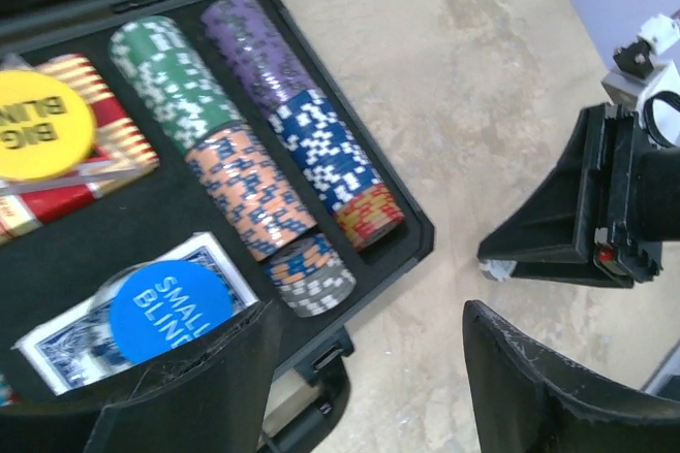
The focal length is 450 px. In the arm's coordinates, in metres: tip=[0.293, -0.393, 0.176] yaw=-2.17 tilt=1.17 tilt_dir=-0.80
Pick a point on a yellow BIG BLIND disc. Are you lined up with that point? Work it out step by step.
Yellow BIG BLIND disc: pixel (20, 116)
Where the gripper would land, going straight down: (293, 333)
Error right in the image: about -0.129 m
Error up in the image: about 0.084 m
Image right, in the arm's axes = (cos(yaw), sin(yaw)) = (cos(-2.17), sin(-2.17)) = (-0.564, -0.826)
Image up, in the arm's axes = (-sin(yaw), cos(yaw)) = (0.826, -0.564)
Move = error right * image right + error up * image up = -0.129 * (-0.564, -0.826) + 0.084 * (0.826, -0.564) = (0.142, 0.059) m
Goal = tip + move = (0.293, -0.393) + (0.142, 0.059) = (0.435, -0.334) m
Length of the move = sqrt(0.142^2 + 0.059^2) = 0.154 m
Lined up (within 0.02 m)? 0.154 >= 0.02, so no
